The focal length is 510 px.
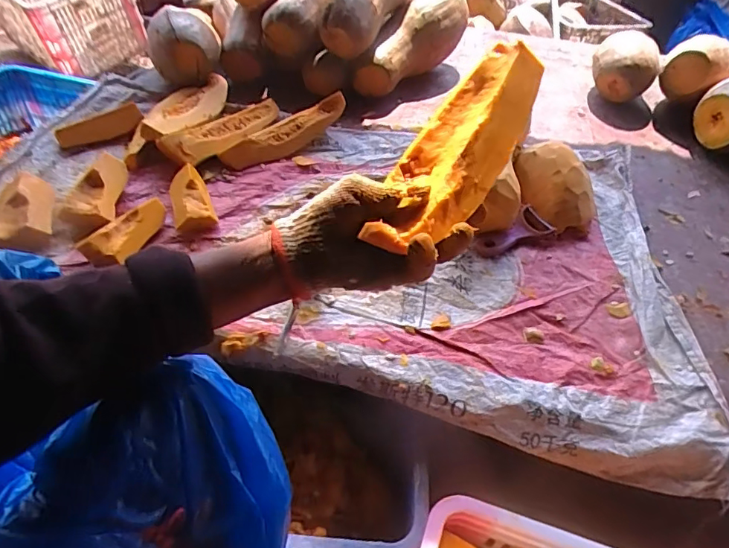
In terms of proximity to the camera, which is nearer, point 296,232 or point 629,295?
point 296,232

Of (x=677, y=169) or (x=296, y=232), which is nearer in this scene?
(x=296, y=232)

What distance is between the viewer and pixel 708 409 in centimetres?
56.3

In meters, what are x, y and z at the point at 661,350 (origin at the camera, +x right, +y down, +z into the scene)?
(0.362, 0.093, 0.615)

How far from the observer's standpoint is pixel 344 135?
0.88 meters

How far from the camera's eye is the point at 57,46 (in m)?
1.43

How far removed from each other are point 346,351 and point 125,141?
1.710ft

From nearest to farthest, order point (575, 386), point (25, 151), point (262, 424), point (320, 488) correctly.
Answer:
1. point (262, 424)
2. point (575, 386)
3. point (320, 488)
4. point (25, 151)

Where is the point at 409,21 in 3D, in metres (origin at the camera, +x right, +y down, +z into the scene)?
(0.089, -0.499, 1.001)

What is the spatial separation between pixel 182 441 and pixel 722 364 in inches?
24.36

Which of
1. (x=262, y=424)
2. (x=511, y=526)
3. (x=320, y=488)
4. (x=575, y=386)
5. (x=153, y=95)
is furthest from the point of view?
(x=153, y=95)

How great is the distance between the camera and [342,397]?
72.6 centimetres

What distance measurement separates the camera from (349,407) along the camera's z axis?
71.7cm

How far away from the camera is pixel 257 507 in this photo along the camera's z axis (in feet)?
1.22

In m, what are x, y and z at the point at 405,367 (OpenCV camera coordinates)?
(0.047, 0.107, 0.577)

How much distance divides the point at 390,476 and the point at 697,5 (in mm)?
2034

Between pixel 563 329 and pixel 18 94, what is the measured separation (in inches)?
47.24

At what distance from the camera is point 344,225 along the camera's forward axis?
1.237ft

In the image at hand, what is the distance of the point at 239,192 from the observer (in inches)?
29.60

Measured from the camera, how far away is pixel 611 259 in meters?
0.73

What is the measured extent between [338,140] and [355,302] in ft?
1.15

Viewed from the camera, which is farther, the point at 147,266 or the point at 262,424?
the point at 262,424

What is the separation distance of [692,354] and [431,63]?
2.478ft
